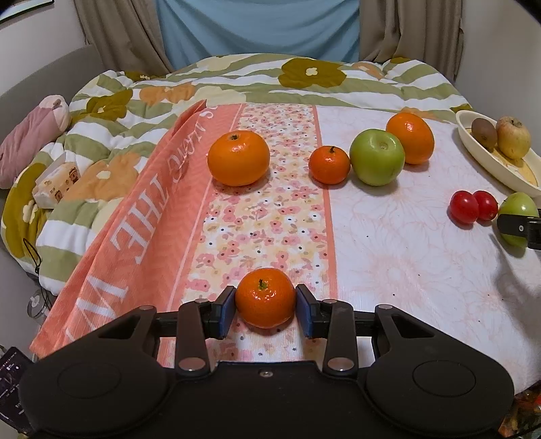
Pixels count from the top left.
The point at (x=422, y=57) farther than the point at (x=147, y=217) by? My estimate is 0.763 m.
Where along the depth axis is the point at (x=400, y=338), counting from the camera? Close to 0.071 m.
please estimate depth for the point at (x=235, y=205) That's 0.225 m.
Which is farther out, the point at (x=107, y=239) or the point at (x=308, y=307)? I think the point at (x=107, y=239).
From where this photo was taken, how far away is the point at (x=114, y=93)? Close to 0.867 m.
